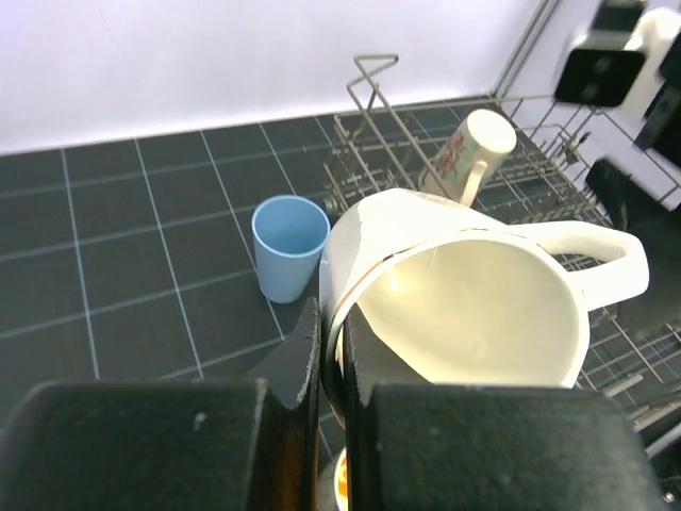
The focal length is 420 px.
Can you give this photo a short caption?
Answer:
Gripper holding a mug by its rim
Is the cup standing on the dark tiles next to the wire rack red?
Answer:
No, the cup standing on the dark tiles is light blue.
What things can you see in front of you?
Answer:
I can see mugs, a cup, a wire rack, a tiled surface and my gripper's fingers.
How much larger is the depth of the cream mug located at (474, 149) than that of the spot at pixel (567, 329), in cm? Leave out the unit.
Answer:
41.6
